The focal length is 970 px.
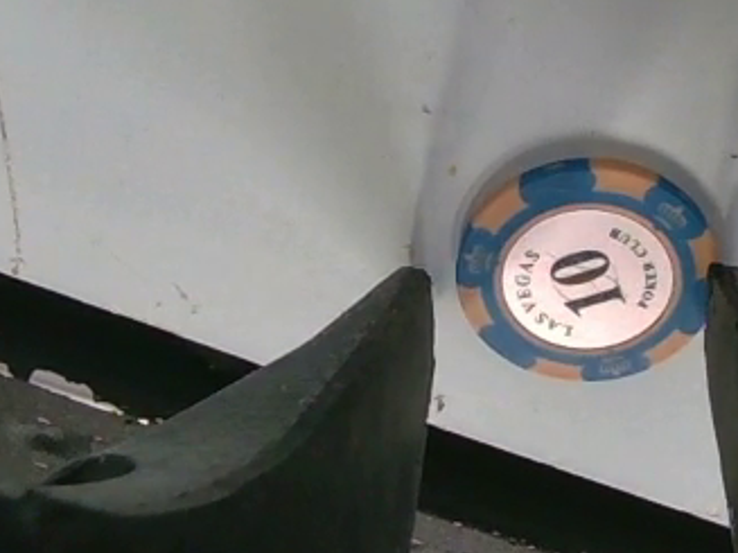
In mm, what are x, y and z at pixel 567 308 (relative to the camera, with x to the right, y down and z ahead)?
(31, 5, 150)

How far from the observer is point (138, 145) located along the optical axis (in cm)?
14.8

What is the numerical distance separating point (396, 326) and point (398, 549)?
0.088 feet

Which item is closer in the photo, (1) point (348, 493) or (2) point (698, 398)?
(1) point (348, 493)

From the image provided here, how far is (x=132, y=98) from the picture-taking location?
0.471ft

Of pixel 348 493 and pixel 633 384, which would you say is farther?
pixel 633 384

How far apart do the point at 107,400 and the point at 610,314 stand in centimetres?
8.5

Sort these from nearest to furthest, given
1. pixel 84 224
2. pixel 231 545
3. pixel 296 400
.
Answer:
1. pixel 231 545
2. pixel 296 400
3. pixel 84 224

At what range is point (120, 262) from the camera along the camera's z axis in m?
0.161

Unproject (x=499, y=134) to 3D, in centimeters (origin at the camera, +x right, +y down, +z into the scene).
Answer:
(1.9, -2.0, 13.7)

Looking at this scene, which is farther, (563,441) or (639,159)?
(563,441)

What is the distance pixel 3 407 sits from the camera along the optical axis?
0.589ft

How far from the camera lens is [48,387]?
0.175 m

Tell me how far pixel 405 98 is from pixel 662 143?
0.121ft

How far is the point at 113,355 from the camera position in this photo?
173mm

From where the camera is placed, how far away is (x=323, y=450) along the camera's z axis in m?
0.088

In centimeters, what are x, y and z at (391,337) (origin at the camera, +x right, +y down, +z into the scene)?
(0.3, 0.7, 11.8)

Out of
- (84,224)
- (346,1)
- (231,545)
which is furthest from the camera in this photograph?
(84,224)

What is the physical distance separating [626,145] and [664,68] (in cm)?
1.3

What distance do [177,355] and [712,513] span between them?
98 mm

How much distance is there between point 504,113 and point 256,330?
0.185ft

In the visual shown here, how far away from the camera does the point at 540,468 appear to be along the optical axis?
0.174 metres

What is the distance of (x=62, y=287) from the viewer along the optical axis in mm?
166
